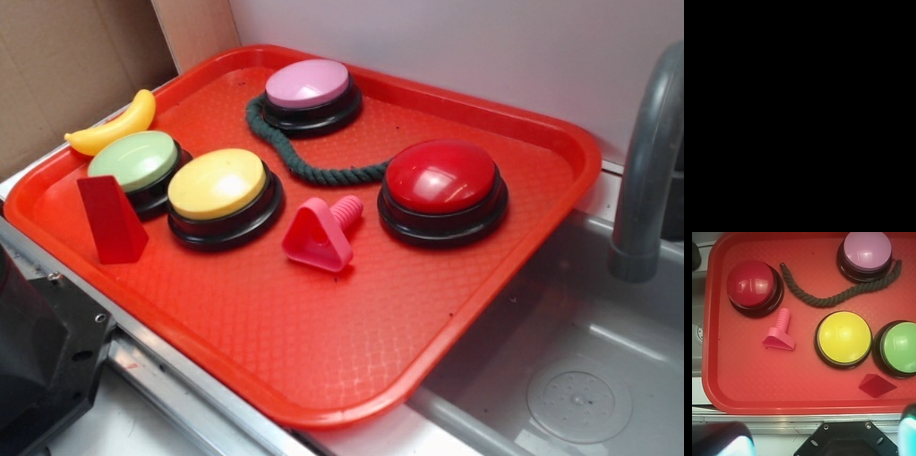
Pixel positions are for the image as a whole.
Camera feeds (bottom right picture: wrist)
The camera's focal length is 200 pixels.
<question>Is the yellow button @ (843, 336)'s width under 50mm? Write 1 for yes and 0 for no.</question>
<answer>0</answer>
